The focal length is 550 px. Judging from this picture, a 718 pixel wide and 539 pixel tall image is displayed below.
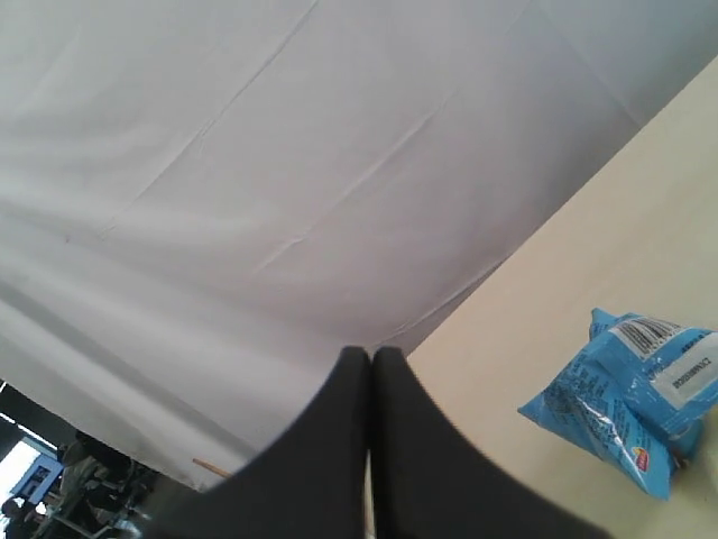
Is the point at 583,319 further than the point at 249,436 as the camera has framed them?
No

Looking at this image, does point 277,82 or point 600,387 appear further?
point 277,82

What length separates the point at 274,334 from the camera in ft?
3.345

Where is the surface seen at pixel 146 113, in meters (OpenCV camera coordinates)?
(-0.319, -0.203, 0.838)

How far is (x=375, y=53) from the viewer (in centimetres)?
79.1

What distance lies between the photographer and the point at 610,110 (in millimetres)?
819

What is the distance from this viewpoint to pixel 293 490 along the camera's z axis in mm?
63

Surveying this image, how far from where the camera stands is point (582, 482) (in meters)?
0.375

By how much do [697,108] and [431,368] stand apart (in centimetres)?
39.9

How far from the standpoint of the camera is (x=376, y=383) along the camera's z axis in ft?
0.320

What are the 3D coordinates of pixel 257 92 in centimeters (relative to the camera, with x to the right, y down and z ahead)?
(-14.9, -23.0, 82.0)

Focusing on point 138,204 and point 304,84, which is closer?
point 304,84

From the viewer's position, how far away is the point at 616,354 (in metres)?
0.331

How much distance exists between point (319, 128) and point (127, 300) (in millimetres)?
454

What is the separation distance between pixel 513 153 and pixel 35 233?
782 mm

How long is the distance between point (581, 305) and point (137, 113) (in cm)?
68.0

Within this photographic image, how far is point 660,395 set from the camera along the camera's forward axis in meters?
0.318

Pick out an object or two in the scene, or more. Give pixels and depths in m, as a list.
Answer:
- white backdrop (282,168): 0.873 m
